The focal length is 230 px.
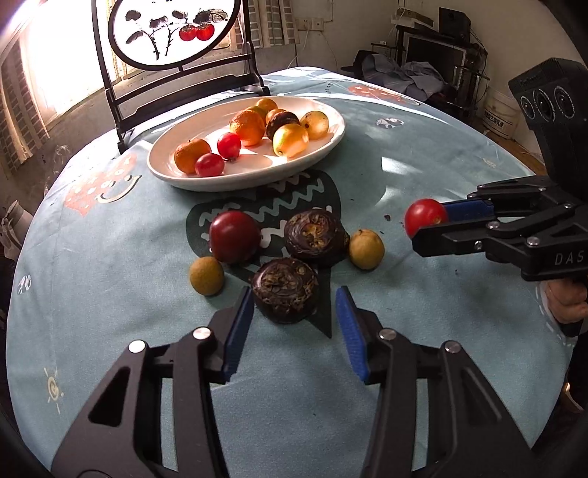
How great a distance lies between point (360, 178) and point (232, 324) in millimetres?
192

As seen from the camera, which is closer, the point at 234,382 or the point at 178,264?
the point at 234,382

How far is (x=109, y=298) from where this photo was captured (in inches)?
5.56

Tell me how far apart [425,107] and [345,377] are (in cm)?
54.1

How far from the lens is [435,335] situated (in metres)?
0.117

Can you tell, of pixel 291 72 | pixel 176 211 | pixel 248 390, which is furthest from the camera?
pixel 291 72

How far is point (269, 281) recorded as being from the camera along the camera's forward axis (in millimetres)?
132

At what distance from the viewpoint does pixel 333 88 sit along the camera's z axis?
17.34 inches

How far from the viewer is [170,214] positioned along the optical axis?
7.92 inches

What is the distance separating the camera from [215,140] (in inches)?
11.51

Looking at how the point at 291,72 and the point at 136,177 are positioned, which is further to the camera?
the point at 291,72

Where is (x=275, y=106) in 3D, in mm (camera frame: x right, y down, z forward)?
(-29, -194, 308)

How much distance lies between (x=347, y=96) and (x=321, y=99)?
0.062 meters

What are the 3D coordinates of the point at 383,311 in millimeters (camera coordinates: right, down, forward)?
(58, 51, 132)

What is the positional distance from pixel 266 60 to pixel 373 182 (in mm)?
1118

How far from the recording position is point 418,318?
12.6cm

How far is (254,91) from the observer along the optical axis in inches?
18.76

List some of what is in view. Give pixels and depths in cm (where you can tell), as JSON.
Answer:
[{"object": "white plate", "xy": [184, 177]}, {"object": "dark red plum", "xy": [234, 236], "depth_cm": 14.6}, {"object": "tablecloth", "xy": [110, 294], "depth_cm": 14.3}, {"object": "dark chair", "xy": [163, 106], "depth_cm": 39.2}, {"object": "small yellow fruit", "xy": [207, 276], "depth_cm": 13.9}]
